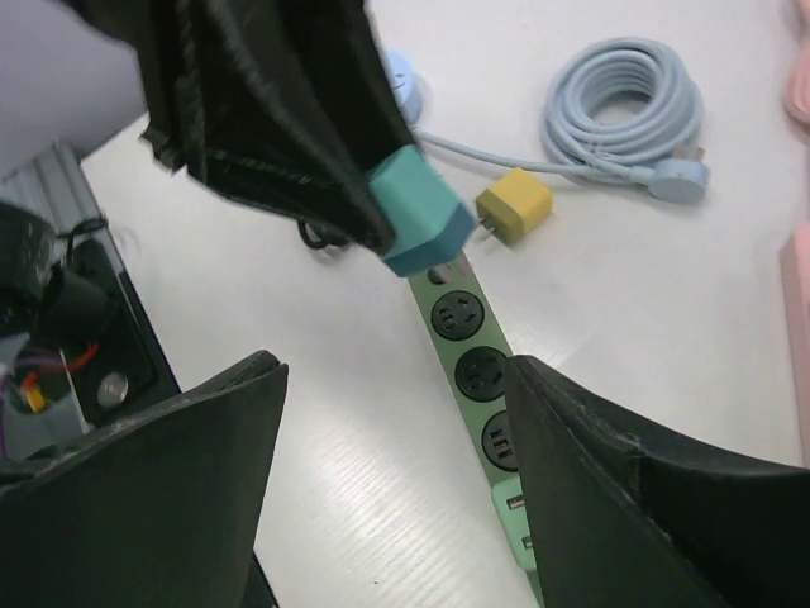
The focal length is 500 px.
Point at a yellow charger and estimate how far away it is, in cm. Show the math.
Position in the image: (513, 209)
Edges: (487, 227), (541, 184)
Size in the image = sqrt((541 - 487)^2 + (227 - 184)^2) = 69 px
True size: about 5.1 cm
Distance = focal length * true size / size in the image = 500 * 5.1 / 69 = 37.0 cm
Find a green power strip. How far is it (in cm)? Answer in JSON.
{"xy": [458, 340], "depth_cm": 33.3}
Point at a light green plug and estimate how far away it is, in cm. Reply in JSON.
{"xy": [513, 522], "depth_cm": 23.4}
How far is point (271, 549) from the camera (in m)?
0.335
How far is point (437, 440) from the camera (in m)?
0.336
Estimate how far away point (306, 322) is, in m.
0.404
